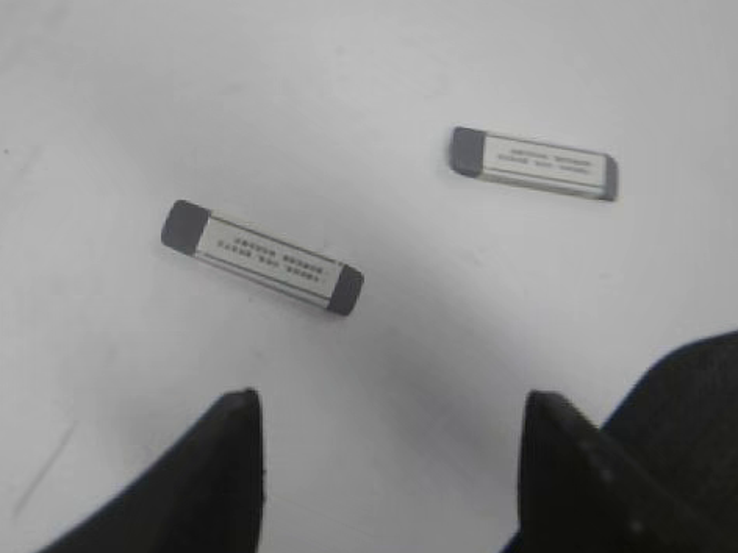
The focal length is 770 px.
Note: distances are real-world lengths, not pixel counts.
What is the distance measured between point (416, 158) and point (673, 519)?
0.197 meters

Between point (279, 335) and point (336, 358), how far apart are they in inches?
0.81

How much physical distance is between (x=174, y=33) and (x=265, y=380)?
0.395 ft

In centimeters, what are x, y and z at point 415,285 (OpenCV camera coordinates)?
(1.6, 0.3, 26.1)

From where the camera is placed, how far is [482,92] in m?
0.275

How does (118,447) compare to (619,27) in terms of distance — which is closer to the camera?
(118,447)

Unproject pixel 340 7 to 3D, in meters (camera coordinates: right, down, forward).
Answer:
(-0.010, -0.096, 0.270)

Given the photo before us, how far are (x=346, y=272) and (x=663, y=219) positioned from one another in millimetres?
121

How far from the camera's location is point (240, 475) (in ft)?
0.341

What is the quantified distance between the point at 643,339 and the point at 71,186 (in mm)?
201

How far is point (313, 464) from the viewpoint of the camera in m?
0.248

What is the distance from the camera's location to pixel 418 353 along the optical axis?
25.9 cm

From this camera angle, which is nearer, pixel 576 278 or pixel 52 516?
pixel 52 516

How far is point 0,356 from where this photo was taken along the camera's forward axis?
0.771 ft

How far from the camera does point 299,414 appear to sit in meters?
0.249

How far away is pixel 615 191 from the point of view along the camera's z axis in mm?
275

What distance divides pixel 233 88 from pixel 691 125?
17.0cm

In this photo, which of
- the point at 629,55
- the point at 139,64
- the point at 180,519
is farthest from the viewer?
the point at 629,55

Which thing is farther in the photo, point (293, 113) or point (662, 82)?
point (662, 82)

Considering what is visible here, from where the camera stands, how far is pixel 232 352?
24.8 cm

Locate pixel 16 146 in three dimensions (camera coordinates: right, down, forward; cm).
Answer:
(-11.2, -4.1, 24.4)

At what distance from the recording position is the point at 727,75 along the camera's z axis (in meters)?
0.294

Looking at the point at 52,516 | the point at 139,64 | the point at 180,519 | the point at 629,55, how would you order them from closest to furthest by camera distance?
the point at 180,519 < the point at 52,516 < the point at 139,64 < the point at 629,55
